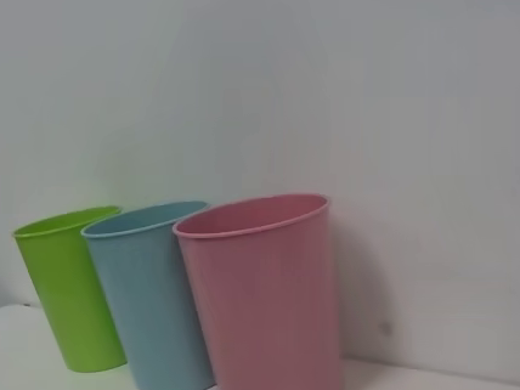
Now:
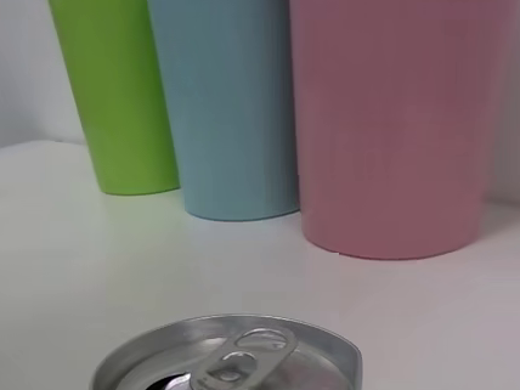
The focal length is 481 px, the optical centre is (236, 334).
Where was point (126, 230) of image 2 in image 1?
out of view
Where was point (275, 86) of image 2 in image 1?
[187, 308]
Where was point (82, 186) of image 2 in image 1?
[51, 363]
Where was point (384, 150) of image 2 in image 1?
[260, 363]
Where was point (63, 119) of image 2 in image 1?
[29, 289]
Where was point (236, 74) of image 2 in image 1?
[158, 304]
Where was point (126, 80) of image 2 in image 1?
[81, 294]
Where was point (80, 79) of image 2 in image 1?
[45, 295]
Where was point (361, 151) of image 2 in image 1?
[245, 364]
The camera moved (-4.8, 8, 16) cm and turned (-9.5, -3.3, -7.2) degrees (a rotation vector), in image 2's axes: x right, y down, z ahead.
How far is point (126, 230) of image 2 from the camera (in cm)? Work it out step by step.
In image 1: out of view, so can't triangulate
Estimated depth: about 48.3 cm
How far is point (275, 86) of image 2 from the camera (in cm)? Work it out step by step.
In image 1: (187, 308)
Lens distortion: small
Without the rotation = (187, 308) rotated by (9.5, 3.3, 7.2) degrees = (223, 223)
Disparity in y = 223 - 86 = 137 px
Pixels from centre = 223 - 334 = -111 px
Depth = (focal length * move down - pixels from centre * move ahead) / disparity = (481 * 8 - (-111) * 16) / 137 = (3848 - (-1776)) / 137 = 5624 / 137 = 41.1 cm
